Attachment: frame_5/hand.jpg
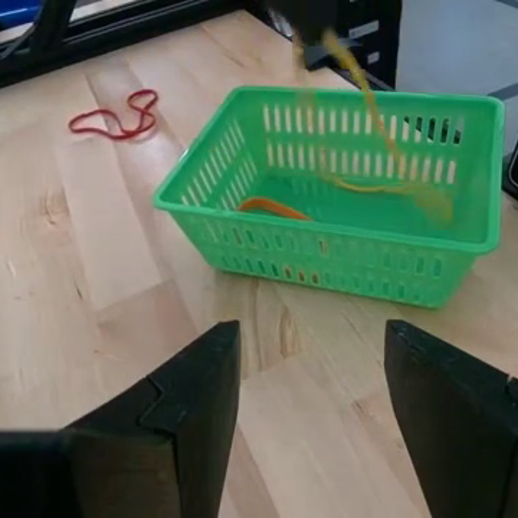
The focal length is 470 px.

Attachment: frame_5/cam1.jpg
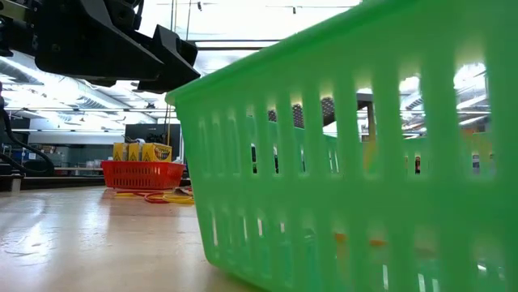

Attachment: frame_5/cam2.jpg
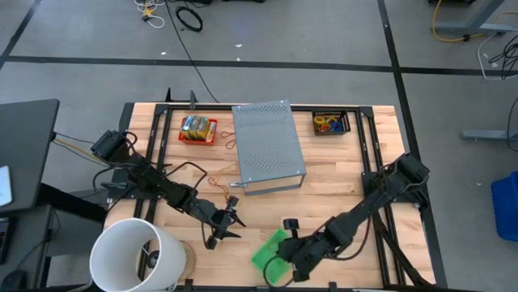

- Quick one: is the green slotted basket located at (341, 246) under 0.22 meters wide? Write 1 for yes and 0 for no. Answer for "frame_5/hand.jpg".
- 1
